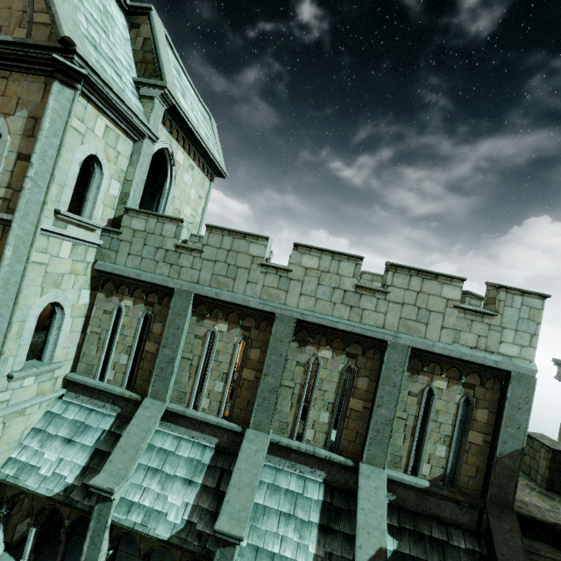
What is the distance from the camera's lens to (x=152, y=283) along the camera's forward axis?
8.72 meters

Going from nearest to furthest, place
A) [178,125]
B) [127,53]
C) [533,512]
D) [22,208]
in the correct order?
1. [22,208]
2. [533,512]
3. [127,53]
4. [178,125]

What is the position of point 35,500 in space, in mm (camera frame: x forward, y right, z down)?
(7531, -6578, 5919)

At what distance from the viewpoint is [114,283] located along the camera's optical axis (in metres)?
9.02

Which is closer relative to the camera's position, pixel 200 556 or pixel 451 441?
pixel 200 556

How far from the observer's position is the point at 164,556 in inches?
379

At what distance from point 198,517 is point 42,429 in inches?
207

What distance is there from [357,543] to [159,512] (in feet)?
16.0

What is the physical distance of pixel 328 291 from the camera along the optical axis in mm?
8078

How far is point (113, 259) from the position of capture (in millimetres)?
8922

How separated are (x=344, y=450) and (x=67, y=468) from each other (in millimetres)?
7585

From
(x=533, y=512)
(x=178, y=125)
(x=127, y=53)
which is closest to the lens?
(x=533, y=512)

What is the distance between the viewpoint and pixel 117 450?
739 centimetres

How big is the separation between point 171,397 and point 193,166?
10.5m

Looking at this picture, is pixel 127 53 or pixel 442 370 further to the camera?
pixel 127 53

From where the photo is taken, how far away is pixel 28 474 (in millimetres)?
7430

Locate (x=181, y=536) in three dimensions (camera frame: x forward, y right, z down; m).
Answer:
(6.80, -2.39, 6.20)

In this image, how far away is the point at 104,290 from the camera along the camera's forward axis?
9102 mm

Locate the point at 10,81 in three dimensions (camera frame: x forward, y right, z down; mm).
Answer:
(7160, -6903, -5090)

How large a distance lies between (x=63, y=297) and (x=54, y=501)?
531cm

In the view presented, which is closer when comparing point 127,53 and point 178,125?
point 127,53

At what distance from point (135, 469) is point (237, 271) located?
20.0 ft

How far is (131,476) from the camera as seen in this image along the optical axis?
24.7 feet
